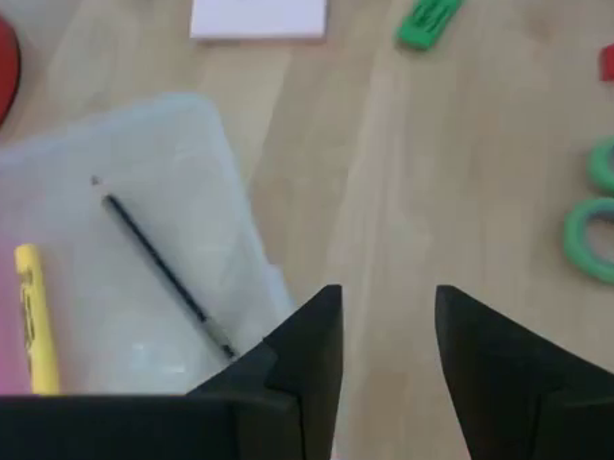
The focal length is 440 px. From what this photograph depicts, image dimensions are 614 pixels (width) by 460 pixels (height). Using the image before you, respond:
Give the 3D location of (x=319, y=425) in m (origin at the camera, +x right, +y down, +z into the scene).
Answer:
(0.002, 0.033, 0.074)

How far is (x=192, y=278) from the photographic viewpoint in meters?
0.213

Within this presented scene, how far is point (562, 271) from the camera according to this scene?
0.189 meters

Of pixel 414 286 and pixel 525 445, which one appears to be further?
pixel 414 286

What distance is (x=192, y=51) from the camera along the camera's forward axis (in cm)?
25.9

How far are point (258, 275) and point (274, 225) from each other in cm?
2.6

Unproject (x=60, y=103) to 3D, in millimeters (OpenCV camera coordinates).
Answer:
(-139, -72, 261)

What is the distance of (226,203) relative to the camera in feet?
0.732

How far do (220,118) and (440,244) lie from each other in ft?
0.441

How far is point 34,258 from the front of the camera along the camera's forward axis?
21.8cm

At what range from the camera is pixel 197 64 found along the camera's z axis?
255mm

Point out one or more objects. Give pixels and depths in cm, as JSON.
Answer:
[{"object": "yellow marker", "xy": [33, 314], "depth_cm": 20.6}, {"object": "black pen", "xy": [166, 273], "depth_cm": 21.1}]

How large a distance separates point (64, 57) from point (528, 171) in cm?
27.0

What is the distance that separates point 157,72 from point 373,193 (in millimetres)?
144

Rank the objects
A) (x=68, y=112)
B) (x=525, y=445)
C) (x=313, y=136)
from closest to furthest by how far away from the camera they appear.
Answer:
(x=525, y=445), (x=313, y=136), (x=68, y=112)

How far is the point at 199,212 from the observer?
22.3 centimetres

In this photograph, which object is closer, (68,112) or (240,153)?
(240,153)

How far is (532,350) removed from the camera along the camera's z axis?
0.068 m
